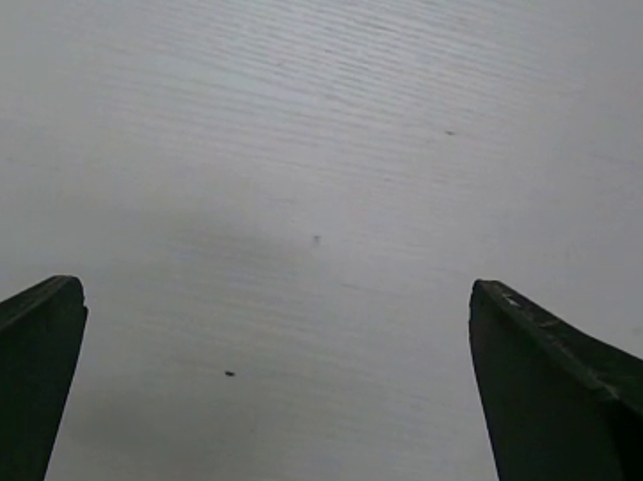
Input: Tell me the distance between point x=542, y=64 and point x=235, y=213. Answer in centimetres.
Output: 15.1 centimetres
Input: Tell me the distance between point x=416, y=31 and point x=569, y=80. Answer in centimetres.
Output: 7.3 centimetres
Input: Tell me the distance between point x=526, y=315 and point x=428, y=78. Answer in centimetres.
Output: 19.9 centimetres
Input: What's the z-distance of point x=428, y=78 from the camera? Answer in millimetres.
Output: 301 millimetres
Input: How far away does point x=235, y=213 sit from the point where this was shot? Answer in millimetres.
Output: 291 millimetres
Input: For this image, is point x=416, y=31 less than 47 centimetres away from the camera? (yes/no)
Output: yes
